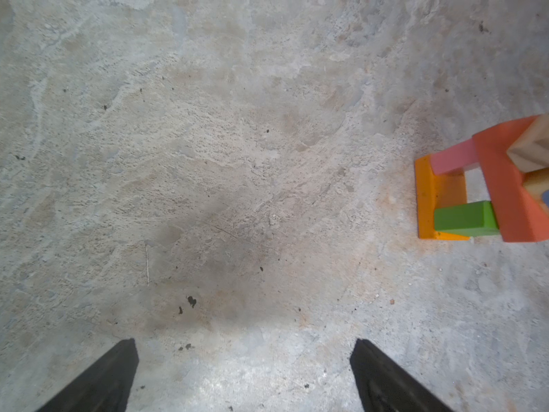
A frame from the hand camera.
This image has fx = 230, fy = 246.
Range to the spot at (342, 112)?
0.190 meters
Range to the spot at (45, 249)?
0.123 meters
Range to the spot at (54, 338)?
0.117 meters
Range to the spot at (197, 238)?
0.147 meters
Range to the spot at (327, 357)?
0.159 meters
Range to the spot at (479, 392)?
0.185 meters
